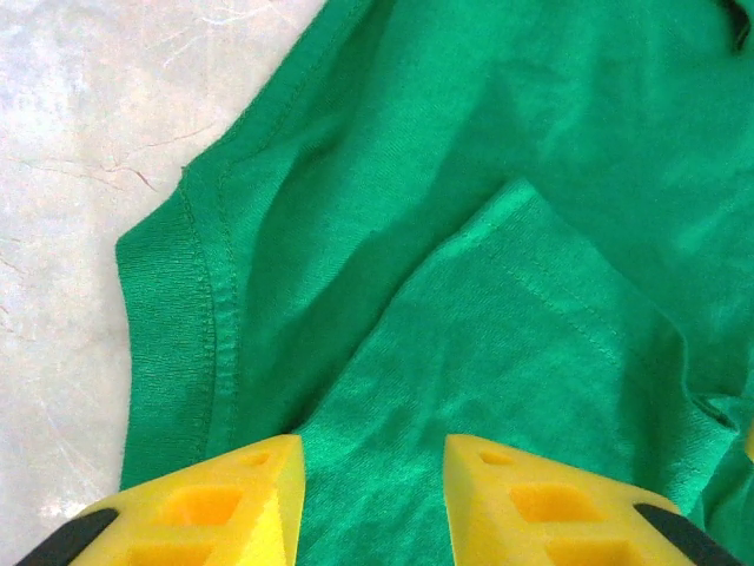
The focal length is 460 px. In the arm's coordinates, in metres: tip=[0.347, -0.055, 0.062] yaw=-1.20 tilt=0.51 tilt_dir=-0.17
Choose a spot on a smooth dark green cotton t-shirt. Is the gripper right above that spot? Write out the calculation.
Smooth dark green cotton t-shirt: at (473, 221)
Where the gripper would land: (339, 412)
Offset right in the image ≈ 0.039 m
Offset up in the image ≈ 0.051 m
Image right, in the arm's axes = (cos(yaw), sin(yaw)) = (cos(-1.20), sin(-1.20)) = (0.362, -0.932)
Image up, in the arm's axes = (-sin(yaw), cos(yaw)) = (0.932, 0.362)
Move = offset right × image right + offset up × image up = 0.039 × (0.362, -0.932) + 0.051 × (0.932, 0.362) = (0.062, -0.018) m
Goal = tip + move = (0.347, -0.055) + (0.062, -0.018) = (0.409, -0.073) m
Distance to move = √(0.062² + (-0.018)²) = 0.065 m
Lined up (within 0.02 m)? 0.065 ≥ 0.02, so no
